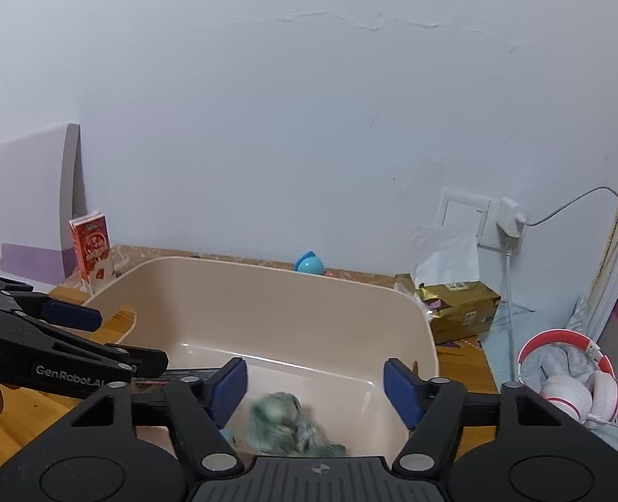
Query: What's the 3D distance the spot at 106,93 to the spot at 339,426? Reply in plain English.
Result: Straight-line distance, the spot at 106,93 to the spot at 339,426: 76.3 cm.
Query: Assess if the spot at 339,426 is at a larger distance from the camera than the spot at 481,387.
Result: Nope.
Query: Distance of the spot at 106,93 from the lens? Answer in a sentence.
Result: The distance between the lens and the spot at 106,93 is 58.0 cm.
Query: How far into the scene is the spot at 247,256, counting from the camera? Answer in a sentence.
Result: The camera depth at the spot at 247,256 is 66.3 cm.
Query: Range to the spot at 291,385? Answer in a sentence.
Result: The estimated depth of the spot at 291,385 from the camera is 34.2 cm.
Query: Is the spot at 422,267 at less than 70 cm from the camera?
Result: Yep.
Query: How much is the distance from the spot at 422,267 to the spot at 481,387? Answer in a sentence.
Result: The direct distance between the spot at 422,267 and the spot at 481,387 works out to 18.1 cm.
